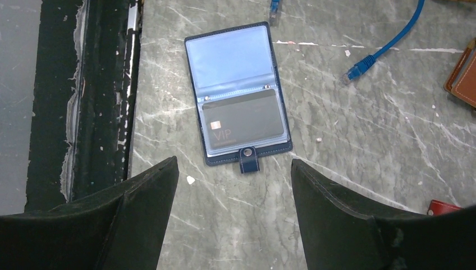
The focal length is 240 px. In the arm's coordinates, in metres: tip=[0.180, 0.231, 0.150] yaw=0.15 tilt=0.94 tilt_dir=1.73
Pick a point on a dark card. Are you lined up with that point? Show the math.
Dark card: at (243, 121)
Where the gripper would land if lowered straight down: (239, 157)
Error right in the picture: about 0.005 m
Error up in the picture: about 0.042 m
Picture right, in the arm's axes = (cos(yaw), sin(yaw)) = (cos(0.15), sin(0.15)) = (0.989, 0.149)
Picture up, in the arm's axes = (-sin(yaw), cos(yaw)) = (-0.149, 0.989)
Move = error right * picture right + error up * picture up = 0.005 * (0.989, 0.149) + 0.042 * (-0.149, 0.989) = (-0.001, 0.042) m
New position = tip + move = (0.180, 0.231) + (-0.001, 0.042) = (0.179, 0.273) m
Length of the move = sqrt((-0.001)^2 + 0.042^2) = 0.042 m
Lined up (within 0.02 m)? 0.042 >= 0.02, so no
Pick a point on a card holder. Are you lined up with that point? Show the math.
Card holder: at (230, 53)
Where the gripper would land if lowered straight down: (239, 157)
Error right in the picture: about -0.010 m
Error up in the picture: about 0.119 m
Picture right, in the arm's axes = (cos(yaw), sin(yaw)) = (cos(0.15), sin(0.15)) = (0.989, 0.149)
Picture up, in the arm's axes = (-sin(yaw), cos(yaw)) = (-0.149, 0.989)
Move = error right * picture right + error up * picture up = -0.010 * (0.989, 0.149) + 0.119 * (-0.149, 0.989) = (-0.028, 0.116) m
New position = tip + move = (0.180, 0.231) + (-0.028, 0.116) = (0.152, 0.347) m
Length of the move = sqrt((-0.028)^2 + 0.116^2) = 0.119 m
Lined up (within 0.02 m)? 0.119 >= 0.02, so no
